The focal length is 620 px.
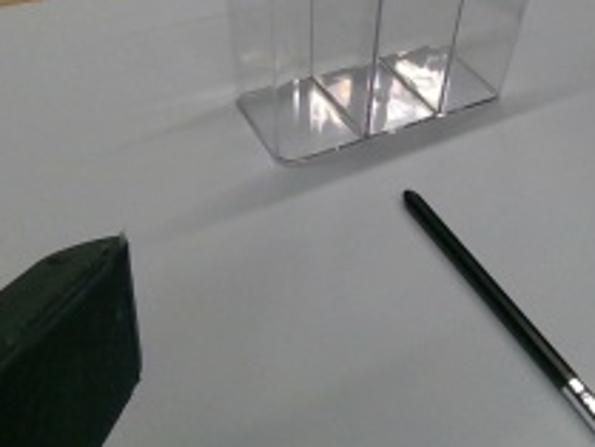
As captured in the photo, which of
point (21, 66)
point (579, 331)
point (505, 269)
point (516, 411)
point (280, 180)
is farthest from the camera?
point (21, 66)

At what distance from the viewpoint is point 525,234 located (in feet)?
0.814

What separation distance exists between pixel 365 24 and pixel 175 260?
118 millimetres

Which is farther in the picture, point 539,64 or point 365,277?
point 539,64

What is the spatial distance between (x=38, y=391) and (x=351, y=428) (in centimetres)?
13.7

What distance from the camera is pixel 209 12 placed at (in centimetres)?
37.0

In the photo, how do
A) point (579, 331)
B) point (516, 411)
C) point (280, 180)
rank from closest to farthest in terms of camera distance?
point (516, 411)
point (579, 331)
point (280, 180)

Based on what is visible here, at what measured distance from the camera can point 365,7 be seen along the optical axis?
9.25 inches

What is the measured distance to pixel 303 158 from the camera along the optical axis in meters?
0.278

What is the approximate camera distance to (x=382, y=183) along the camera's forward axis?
0.881 ft

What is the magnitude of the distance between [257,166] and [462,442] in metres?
0.146

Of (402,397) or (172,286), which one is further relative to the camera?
(172,286)

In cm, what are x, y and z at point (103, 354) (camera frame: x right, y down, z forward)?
(-2.6, 1.8, 8.7)

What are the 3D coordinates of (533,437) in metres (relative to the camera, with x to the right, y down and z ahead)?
(0.075, 0.067, 0.189)

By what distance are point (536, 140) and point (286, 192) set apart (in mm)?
125

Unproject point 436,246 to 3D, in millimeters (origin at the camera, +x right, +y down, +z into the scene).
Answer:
(56, 9, 244)

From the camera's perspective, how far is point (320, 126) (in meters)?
0.268

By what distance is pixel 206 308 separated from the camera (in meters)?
0.225

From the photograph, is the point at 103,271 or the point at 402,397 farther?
the point at 402,397

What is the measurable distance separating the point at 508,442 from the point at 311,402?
63mm

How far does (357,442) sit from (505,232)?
111mm

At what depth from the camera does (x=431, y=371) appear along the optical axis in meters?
0.206

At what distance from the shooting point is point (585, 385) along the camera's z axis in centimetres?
19.8
